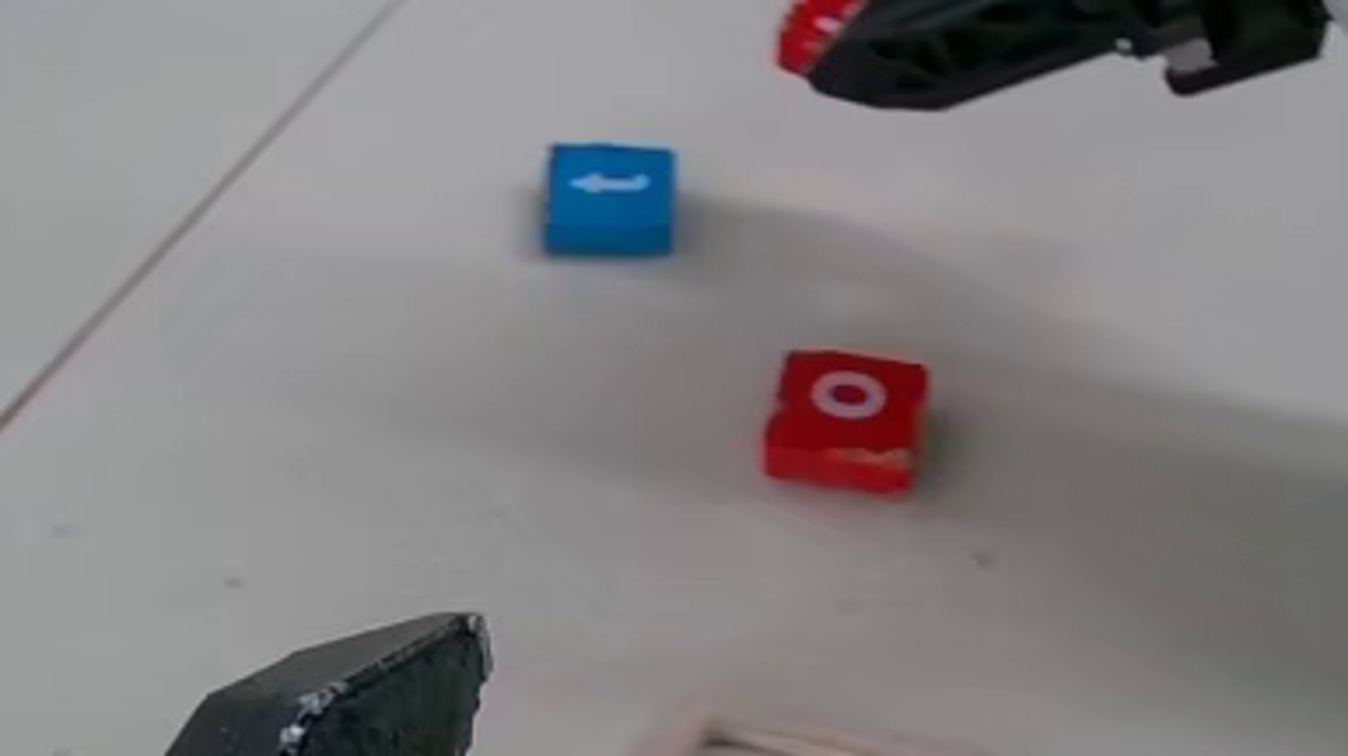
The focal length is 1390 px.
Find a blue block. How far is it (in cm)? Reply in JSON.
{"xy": [607, 208], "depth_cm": 31.2}
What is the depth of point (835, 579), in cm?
25.6
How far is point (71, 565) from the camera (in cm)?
24.8
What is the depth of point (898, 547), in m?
0.264
